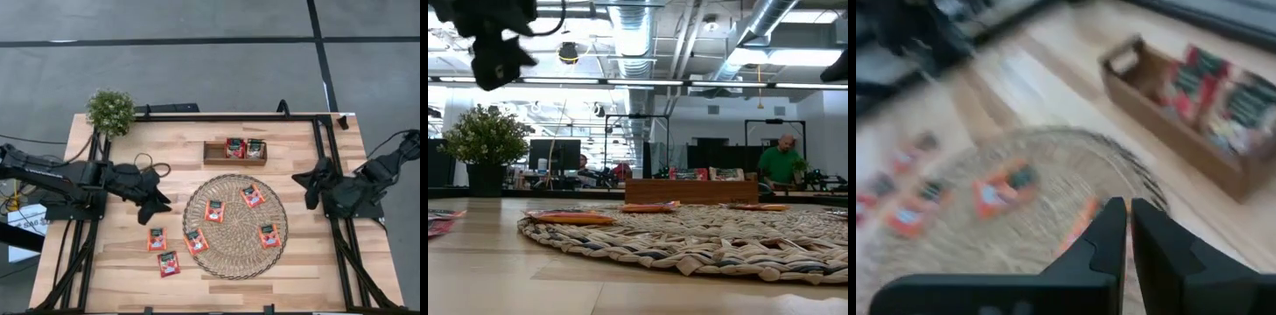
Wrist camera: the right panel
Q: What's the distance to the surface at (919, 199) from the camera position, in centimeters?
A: Approximately 44.3 cm.
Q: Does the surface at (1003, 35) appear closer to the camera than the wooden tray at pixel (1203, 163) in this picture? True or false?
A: False.
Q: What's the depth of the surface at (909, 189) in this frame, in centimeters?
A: Approximately 48.2 cm.
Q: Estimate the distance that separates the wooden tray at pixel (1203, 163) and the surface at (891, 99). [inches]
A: Approximately 25.6 in.
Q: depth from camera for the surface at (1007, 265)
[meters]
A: Approximately 0.335 m.
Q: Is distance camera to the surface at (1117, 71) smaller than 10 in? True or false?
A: False.
